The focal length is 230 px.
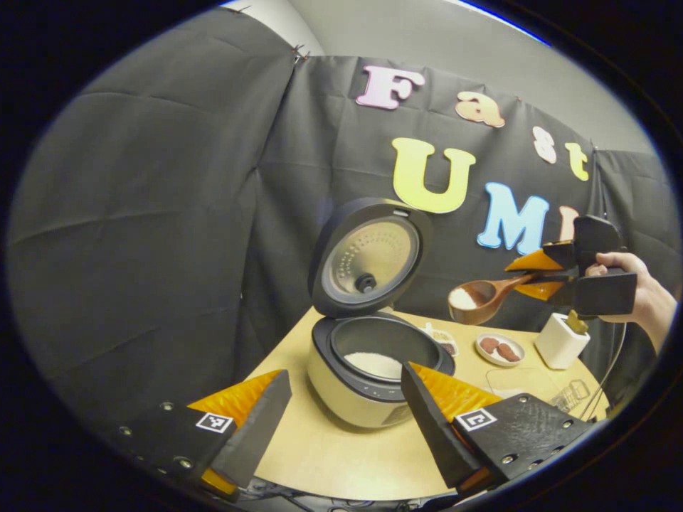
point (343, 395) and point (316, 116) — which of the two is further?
point (316, 116)

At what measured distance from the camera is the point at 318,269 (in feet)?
1.216

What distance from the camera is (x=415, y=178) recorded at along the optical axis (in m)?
0.803

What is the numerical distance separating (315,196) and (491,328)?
0.978 metres

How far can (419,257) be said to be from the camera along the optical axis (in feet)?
1.524

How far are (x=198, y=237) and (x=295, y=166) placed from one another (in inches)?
18.78

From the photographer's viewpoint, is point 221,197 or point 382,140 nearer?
point 221,197

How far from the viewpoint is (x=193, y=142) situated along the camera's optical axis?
504 mm

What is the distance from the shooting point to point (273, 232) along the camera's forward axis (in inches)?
34.64

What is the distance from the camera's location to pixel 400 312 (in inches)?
36.46

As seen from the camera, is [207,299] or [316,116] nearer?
[207,299]

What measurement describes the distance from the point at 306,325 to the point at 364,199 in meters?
0.500

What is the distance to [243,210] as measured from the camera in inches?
31.32

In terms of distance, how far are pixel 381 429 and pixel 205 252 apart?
29.70 inches

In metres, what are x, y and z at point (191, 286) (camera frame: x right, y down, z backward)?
(-0.499, 0.110, -0.627)

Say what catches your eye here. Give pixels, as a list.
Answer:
- rice cooker (372, 370)
- wooden spoon (484, 299)
- table (329, 455)

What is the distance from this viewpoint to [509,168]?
2.350 ft

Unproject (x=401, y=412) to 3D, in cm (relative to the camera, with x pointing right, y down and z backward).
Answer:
(9.4, 28.0, -26.7)
